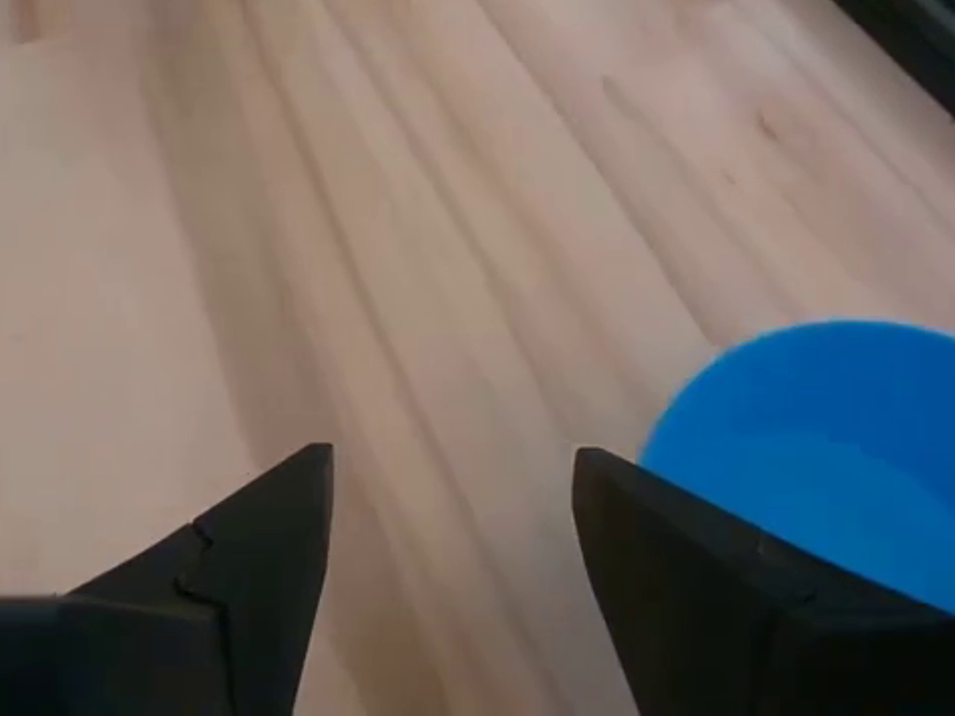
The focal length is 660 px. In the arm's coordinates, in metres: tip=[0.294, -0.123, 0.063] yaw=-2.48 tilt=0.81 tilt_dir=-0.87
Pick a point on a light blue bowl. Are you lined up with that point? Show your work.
Light blue bowl: pixel (853, 465)
Where the gripper would land, going straight down: (456, 553)
Error right in the image: about 0.109 m
Error up in the image: about 0.020 m
Image right, in the arm's axes = (cos(yaw), sin(yaw)) = (cos(-2.48), sin(-2.48)) = (-0.789, -0.614)
Image up, in the arm's axes = (-sin(yaw), cos(yaw)) = (0.614, -0.789)
Move = error right * image right + error up * image up = 0.109 * (-0.789, -0.614) + 0.020 * (0.614, -0.789) = (-0.074, -0.083) m
New position = tip + move = (0.294, -0.123) + (-0.074, -0.083) = (0.220, -0.206) m
Distance to move = sqrt((-0.074)^2 + (-0.083)^2) = 0.111 m
Lined up (within 0.02 m)? 0.111 >= 0.02, so no
